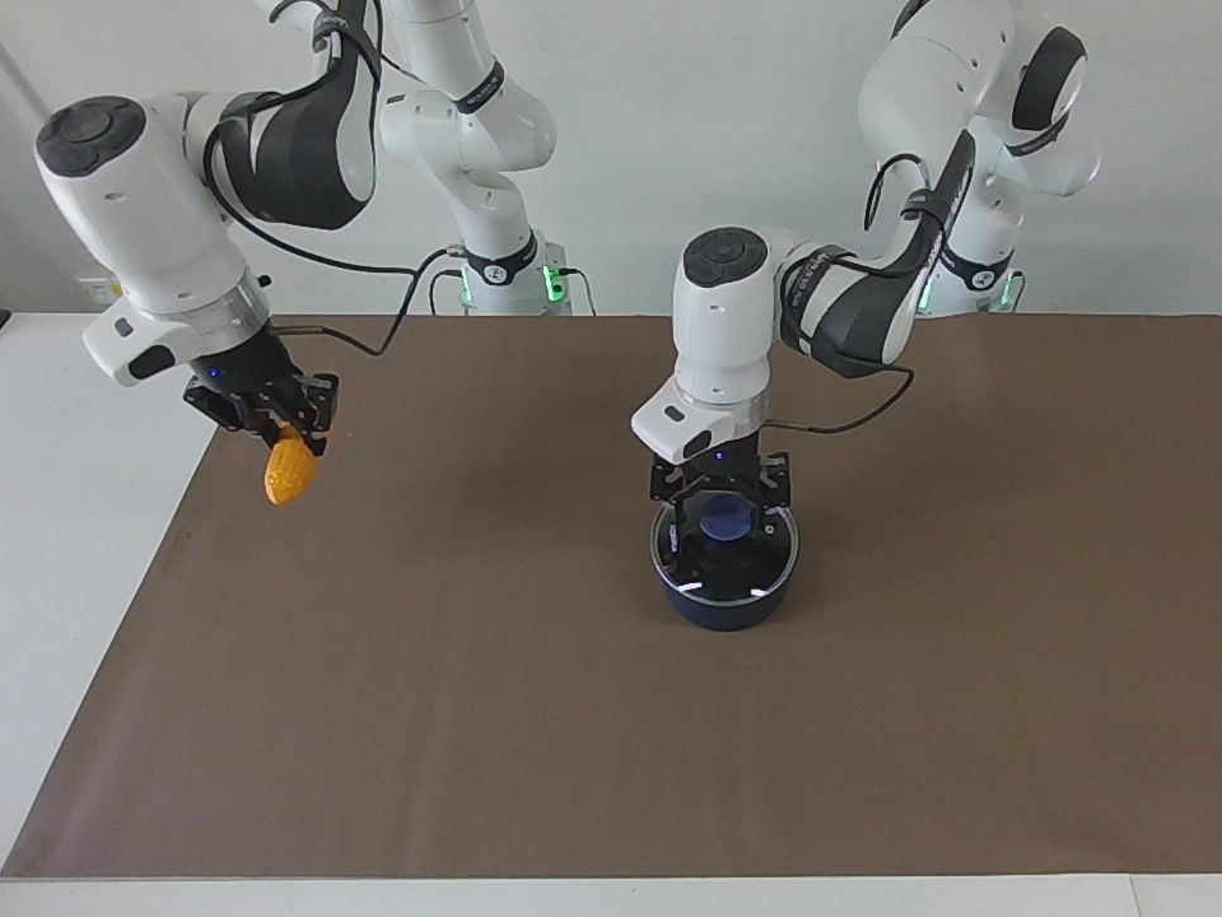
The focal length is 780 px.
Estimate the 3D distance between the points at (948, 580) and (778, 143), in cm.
112.1
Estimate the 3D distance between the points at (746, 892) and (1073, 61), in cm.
90.2
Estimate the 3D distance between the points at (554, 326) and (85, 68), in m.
1.172
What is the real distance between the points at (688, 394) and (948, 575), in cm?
46.7
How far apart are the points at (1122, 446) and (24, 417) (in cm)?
154.5
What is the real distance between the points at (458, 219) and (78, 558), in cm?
68.3
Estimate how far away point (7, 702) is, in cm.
86.7
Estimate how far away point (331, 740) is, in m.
0.848
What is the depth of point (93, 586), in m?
0.950
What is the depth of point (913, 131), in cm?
70.9
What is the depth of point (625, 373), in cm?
117.3
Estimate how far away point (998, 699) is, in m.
0.884
